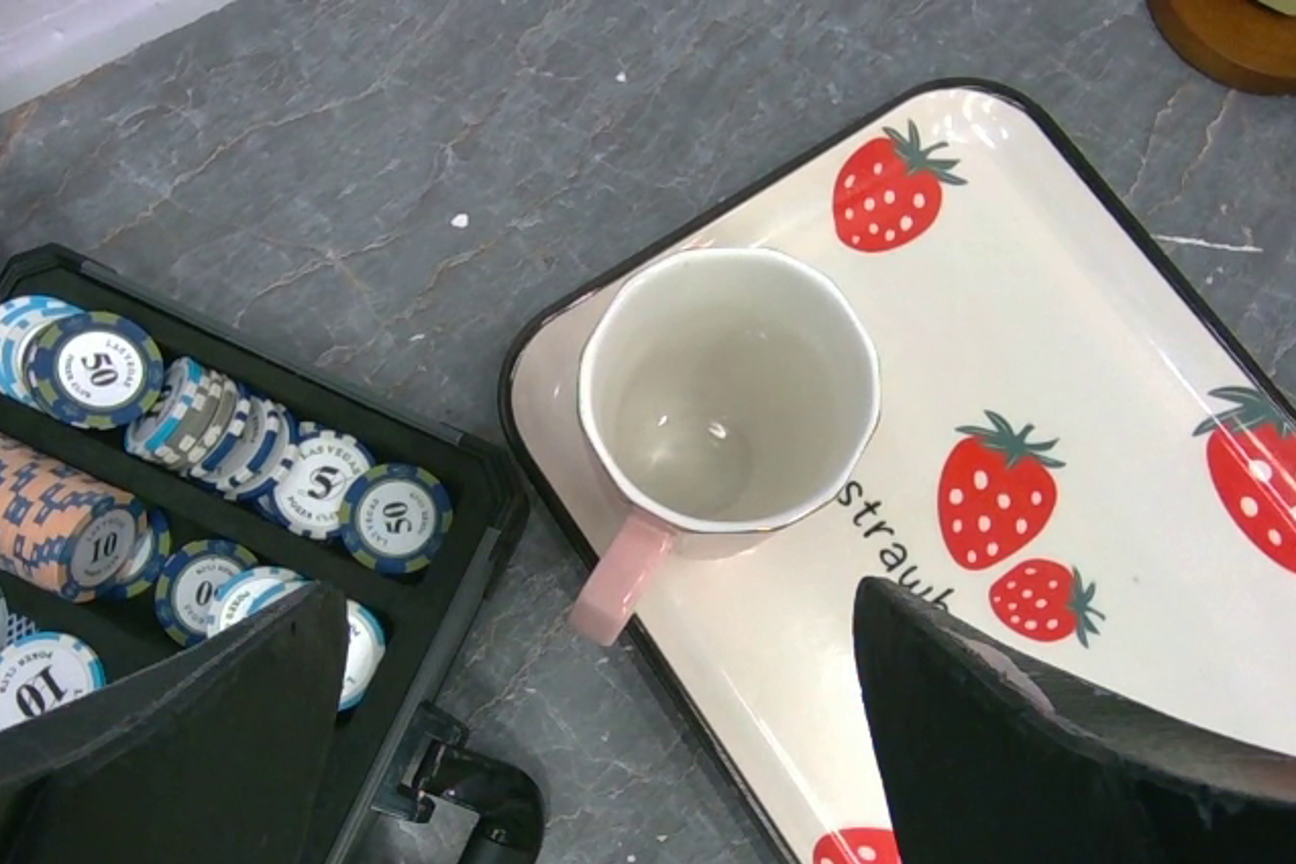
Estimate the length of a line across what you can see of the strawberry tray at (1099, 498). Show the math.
Actual span ≈ 26.4 cm
Opposite edges: (709, 741), (1262, 373)
Span in pixels = √((1262 - 709)² + (741 - 373)²) = 664 px
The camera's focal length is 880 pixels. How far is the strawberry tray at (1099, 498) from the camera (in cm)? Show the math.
Depth = focal length × actual span / span in pixels = 880 × 26.4 / 664 = 35.0 cm
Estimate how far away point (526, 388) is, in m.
0.347
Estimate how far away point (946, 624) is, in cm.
11.9
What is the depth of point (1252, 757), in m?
0.079
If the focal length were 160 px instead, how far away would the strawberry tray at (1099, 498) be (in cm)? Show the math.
Depth = focal length × actual span / span in pixels = 160 × 26.4 / 664 = 6.4 cm
